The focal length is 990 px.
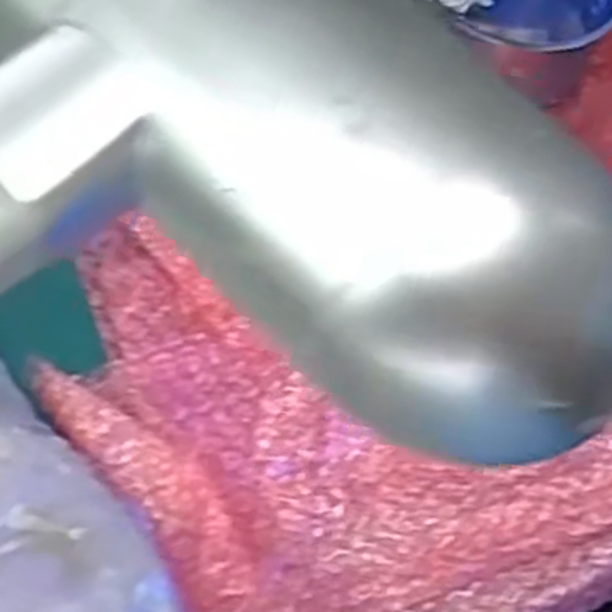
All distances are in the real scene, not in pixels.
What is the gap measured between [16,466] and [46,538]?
36 mm

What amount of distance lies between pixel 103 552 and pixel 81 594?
0.019 m

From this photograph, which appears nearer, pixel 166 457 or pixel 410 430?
pixel 410 430

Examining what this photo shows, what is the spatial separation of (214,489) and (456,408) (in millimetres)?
272

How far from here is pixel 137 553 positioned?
431 mm

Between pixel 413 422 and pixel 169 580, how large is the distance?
10.28 inches

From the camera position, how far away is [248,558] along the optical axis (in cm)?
45.0

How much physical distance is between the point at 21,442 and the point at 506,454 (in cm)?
29.5

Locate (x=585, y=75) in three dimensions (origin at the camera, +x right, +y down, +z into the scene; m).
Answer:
(0.168, -0.139, 0.582)

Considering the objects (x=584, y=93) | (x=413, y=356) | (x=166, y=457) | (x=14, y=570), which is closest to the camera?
(x=413, y=356)

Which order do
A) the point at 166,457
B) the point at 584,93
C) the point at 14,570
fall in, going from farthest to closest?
the point at 584,93, the point at 166,457, the point at 14,570

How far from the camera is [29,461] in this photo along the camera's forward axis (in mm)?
443

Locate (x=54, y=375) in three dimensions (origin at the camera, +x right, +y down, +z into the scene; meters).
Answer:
(-0.117, 0.032, 0.470)

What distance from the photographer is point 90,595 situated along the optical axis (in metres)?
0.416

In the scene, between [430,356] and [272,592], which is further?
[272,592]

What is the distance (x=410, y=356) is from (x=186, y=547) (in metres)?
0.271

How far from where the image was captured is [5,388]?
460 millimetres

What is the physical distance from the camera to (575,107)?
0.574m

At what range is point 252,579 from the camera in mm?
446

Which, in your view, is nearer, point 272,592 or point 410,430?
point 410,430

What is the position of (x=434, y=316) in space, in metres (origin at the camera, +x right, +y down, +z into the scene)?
(0.027, 0.002, 0.205)

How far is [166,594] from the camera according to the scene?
16.81 inches

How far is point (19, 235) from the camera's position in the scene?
0.195 meters
